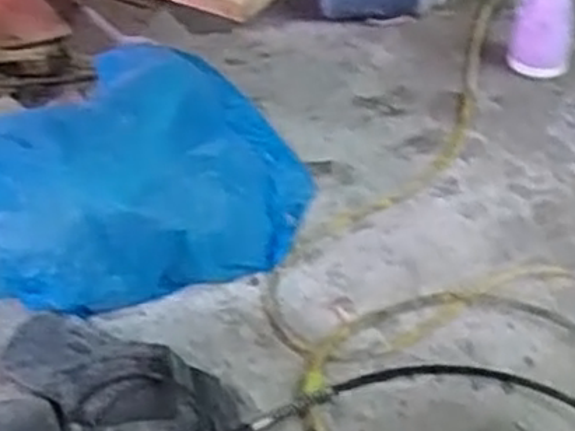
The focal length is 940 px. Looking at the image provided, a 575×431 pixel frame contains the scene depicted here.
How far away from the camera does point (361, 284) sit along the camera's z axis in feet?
3.334

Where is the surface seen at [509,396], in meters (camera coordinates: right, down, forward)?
(0.213, 0.171, 0.905)

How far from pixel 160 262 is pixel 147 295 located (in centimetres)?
6.5

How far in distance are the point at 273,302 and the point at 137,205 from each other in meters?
0.193

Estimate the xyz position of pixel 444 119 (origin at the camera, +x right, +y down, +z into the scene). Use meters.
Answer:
(0.210, -0.128, 1.229)

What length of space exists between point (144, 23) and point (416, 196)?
1.743 ft

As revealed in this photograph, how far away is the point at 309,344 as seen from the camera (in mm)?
944

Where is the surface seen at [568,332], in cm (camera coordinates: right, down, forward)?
(28.9, 11.8, 96.0)

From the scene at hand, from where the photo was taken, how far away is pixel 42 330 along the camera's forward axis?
0.961 metres

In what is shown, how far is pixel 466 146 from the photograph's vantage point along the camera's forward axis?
1186 mm

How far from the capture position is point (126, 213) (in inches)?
34.66

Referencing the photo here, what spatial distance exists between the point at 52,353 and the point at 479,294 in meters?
0.436

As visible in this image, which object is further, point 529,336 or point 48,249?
point 529,336

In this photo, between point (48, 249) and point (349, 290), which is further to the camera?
point (349, 290)

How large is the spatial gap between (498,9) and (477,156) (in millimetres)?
368

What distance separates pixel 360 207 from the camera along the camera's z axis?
1.107 m

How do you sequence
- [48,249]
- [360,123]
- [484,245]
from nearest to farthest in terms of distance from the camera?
[48,249]
[484,245]
[360,123]

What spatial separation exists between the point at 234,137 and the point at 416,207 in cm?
23.0

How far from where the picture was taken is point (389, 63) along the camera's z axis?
4.418 feet

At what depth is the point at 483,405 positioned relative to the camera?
902 mm

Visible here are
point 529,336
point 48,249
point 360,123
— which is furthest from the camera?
point 360,123

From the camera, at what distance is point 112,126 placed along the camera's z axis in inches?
38.16

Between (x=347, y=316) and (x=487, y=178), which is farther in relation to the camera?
(x=487, y=178)
